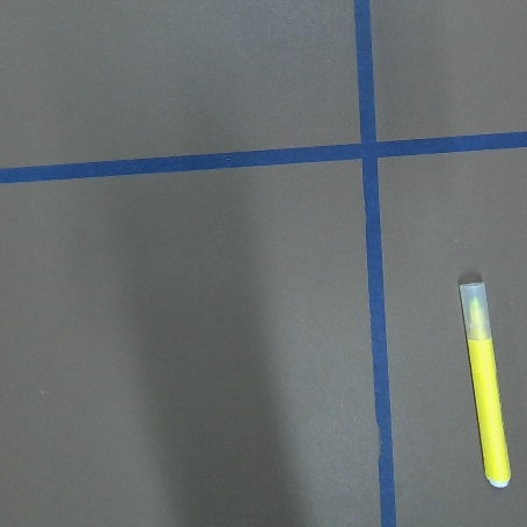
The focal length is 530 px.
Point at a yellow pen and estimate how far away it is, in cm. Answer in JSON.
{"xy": [484, 382], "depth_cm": 34.5}
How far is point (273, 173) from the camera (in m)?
0.353
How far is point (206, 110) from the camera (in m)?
0.353
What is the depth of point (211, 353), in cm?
36.2
